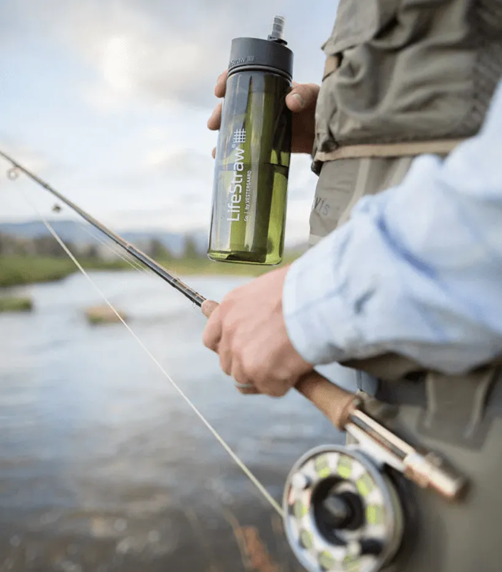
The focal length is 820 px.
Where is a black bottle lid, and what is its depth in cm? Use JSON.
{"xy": [262, 53], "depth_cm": 79.4}
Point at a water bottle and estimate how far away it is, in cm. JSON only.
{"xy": [253, 152], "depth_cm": 81.3}
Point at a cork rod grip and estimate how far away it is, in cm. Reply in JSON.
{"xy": [316, 390], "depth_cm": 65.0}
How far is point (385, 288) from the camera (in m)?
0.555
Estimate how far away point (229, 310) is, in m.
0.642
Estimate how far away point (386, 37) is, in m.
0.616
